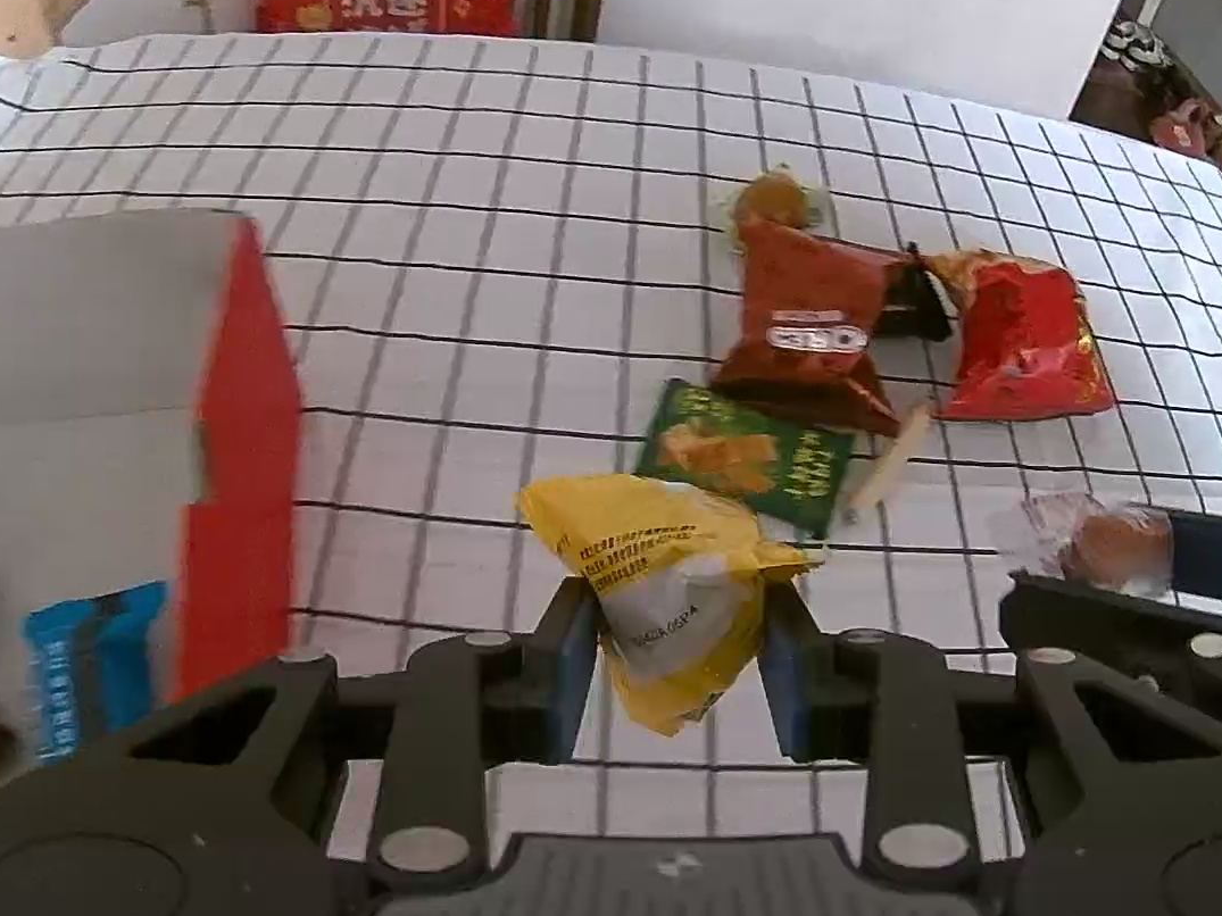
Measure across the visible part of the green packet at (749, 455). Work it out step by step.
Actual size ≈ 8.5 cm
Edges: (652, 418), (842, 491)
Size in pixels = √((842 − 652)² + (491 − 418)²) = 204 px
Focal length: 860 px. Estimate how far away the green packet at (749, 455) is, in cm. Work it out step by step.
Depth = focal length × actual size ÷ size in pixels = 860 × 8.5 ÷ 204 = 35.8 cm
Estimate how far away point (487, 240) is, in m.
0.423
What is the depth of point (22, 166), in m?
0.420
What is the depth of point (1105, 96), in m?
2.212
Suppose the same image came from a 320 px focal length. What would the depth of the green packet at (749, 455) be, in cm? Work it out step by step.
Depth = focal length × actual size ÷ size in pixels = 320 × 8.5 ÷ 204 = 13.3 cm
